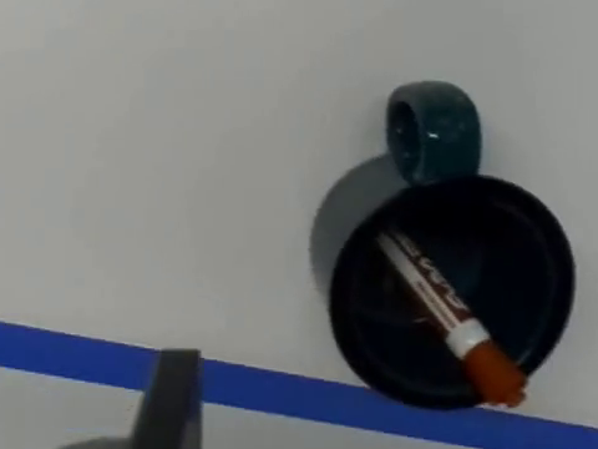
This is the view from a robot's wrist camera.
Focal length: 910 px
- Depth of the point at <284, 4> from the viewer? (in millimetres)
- 423 millimetres
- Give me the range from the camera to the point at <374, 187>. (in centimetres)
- 40.3 centimetres
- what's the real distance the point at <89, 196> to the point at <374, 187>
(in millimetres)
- 136 millimetres
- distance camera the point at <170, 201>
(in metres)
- 0.438 metres
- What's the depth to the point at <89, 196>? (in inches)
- 17.0 inches
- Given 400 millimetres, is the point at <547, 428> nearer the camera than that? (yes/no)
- no
